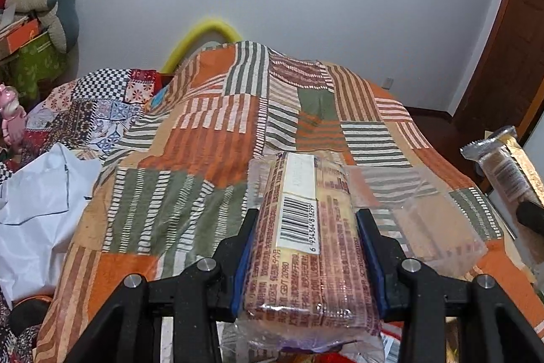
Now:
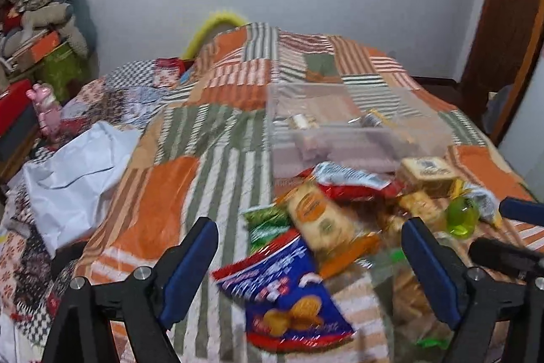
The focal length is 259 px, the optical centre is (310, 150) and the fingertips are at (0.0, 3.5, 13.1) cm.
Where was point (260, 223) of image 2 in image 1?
out of view
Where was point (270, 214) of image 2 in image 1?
out of view
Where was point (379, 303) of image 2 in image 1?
out of view
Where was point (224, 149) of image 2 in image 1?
[186, 256]
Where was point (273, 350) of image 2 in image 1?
out of view
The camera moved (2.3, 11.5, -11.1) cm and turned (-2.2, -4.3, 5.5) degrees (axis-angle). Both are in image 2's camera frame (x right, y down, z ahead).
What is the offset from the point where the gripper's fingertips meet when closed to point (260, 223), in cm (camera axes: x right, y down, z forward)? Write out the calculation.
Same point in image 1: out of view, so can't triangulate
Depth ≈ 25.2 cm
Right of the camera ≈ -5.1 cm
Down from the camera ≈ 7.4 cm
From the fingertips = (right, down, depth) − fingertips = (-5.1, 7.4, 25.2) − (0.0, 3.5, 13.1) = (-5.1, 3.9, 12.1) cm
If I closed now, would that point be between the fingertips? no
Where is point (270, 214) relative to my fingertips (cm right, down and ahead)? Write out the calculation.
Same point in image 1: out of view, so can't triangulate
Depth ≈ 25.3 cm
Right of the camera ≈ -4.1 cm
Down from the camera ≈ 6.5 cm
From the fingertips = (right, down, depth) − fingertips = (-4.1, 6.5, 25.3) − (0.0, 3.5, 13.1) = (-4.1, 3.0, 12.2) cm
If I closed now, would that point be between the fingertips? no
